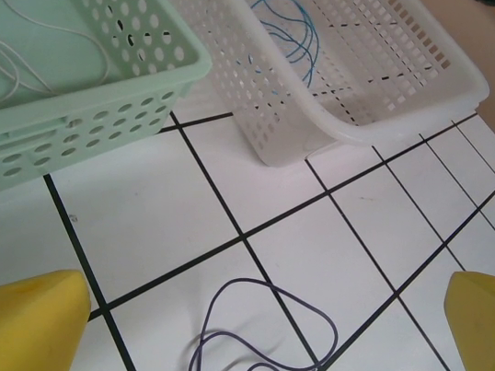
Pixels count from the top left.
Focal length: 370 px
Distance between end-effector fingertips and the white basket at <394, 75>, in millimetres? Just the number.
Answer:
377
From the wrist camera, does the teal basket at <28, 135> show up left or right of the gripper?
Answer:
left
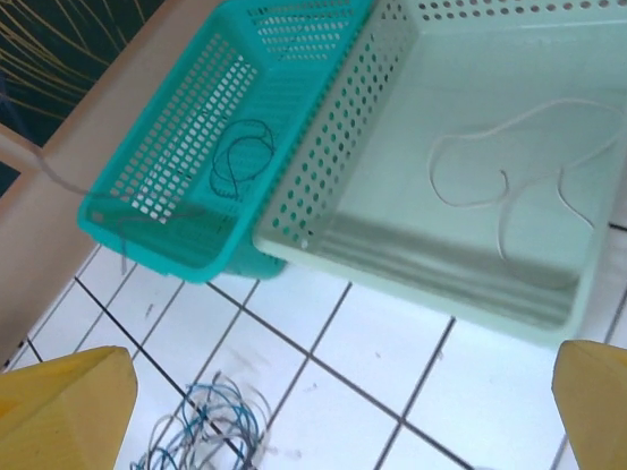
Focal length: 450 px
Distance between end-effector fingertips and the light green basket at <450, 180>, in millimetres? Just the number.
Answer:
342
